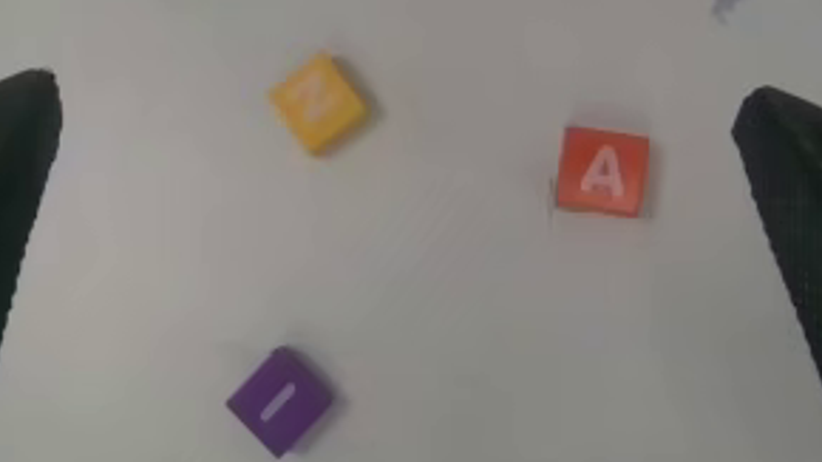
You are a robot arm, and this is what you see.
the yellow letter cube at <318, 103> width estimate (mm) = 27
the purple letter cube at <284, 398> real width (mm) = 31
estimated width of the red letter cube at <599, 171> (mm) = 30
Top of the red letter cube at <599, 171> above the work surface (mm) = 15
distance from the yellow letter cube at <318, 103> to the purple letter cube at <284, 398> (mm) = 113
